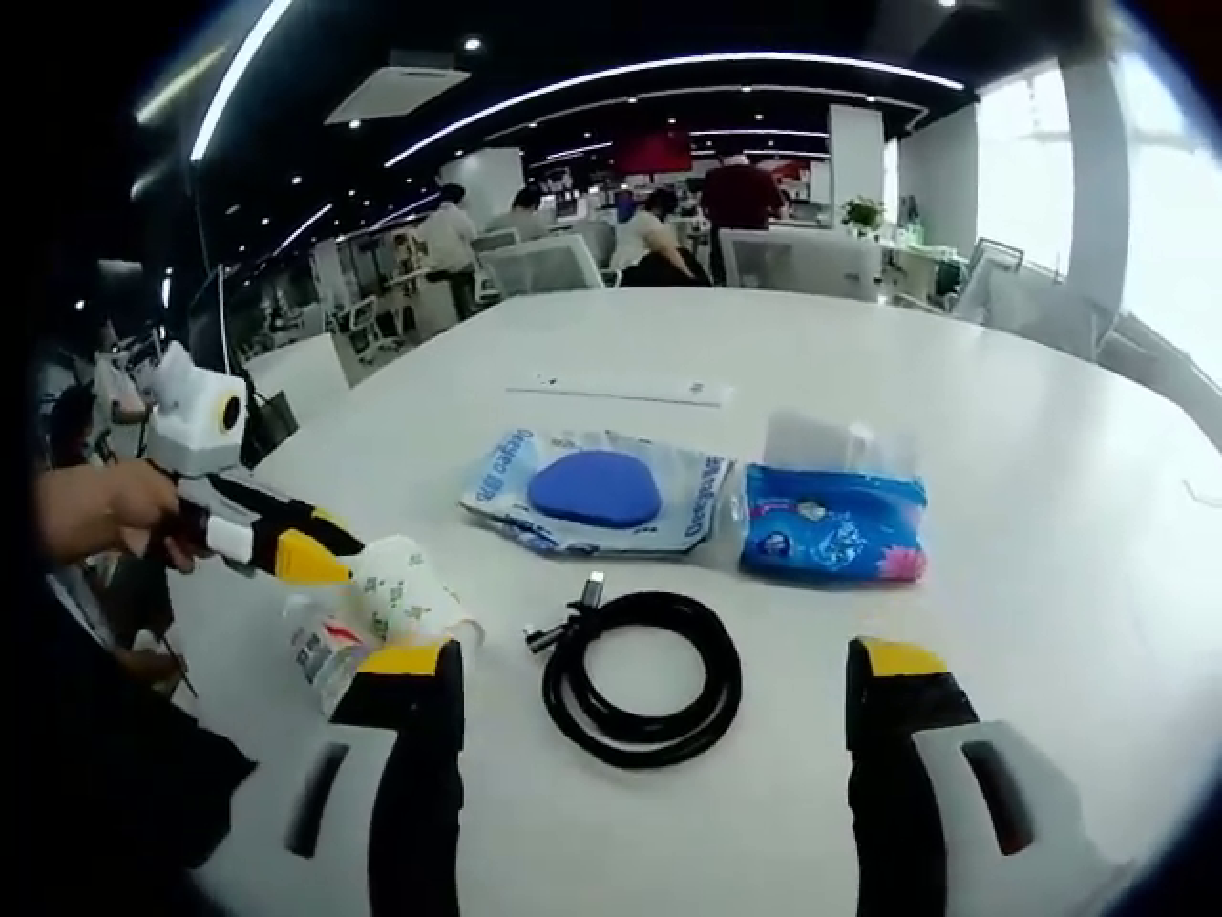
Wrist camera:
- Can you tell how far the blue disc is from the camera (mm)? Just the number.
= 332
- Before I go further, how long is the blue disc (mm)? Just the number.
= 110
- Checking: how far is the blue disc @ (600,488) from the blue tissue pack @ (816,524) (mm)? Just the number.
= 172
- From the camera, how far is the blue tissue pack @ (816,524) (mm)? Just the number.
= 258
